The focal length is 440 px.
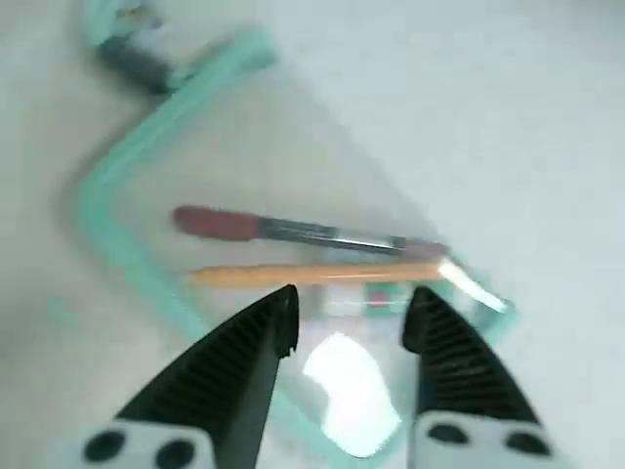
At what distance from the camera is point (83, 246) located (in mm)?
231

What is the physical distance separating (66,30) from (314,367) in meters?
0.228

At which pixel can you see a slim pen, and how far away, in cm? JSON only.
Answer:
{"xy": [293, 228], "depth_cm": 25.3}

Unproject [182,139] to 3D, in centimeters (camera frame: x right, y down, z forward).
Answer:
(-6.9, -4.9, 24.5)

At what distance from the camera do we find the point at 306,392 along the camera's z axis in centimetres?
25.4

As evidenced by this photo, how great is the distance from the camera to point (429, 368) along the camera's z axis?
0.328 ft

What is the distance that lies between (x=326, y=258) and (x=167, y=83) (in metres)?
0.132

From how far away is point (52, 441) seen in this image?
0.731 ft

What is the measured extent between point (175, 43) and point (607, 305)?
318 millimetres

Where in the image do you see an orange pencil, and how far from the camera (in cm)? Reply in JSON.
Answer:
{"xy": [312, 276], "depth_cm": 25.2}

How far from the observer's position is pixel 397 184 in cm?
26.9

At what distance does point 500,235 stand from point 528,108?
0.283ft

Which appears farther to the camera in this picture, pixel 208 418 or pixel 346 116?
pixel 346 116

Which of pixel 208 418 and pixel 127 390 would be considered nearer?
pixel 208 418

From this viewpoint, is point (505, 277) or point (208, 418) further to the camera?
point (505, 277)

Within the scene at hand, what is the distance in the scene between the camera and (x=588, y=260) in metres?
0.295

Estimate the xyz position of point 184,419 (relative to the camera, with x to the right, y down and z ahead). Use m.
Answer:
(-0.024, 0.037, 0.085)

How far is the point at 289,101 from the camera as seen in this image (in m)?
0.258

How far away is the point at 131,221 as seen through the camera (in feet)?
0.778
